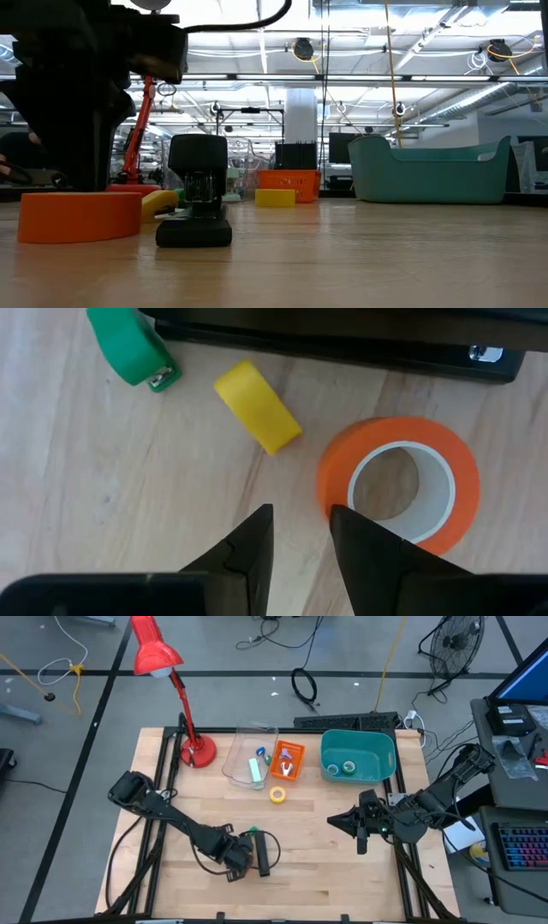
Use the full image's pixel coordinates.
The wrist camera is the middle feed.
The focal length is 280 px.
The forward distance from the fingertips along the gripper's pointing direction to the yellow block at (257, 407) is 9 millimetres.
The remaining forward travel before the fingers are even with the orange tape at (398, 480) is 23 millimetres.
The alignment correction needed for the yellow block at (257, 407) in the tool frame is 17 millimetres to the left and 40 millimetres up.
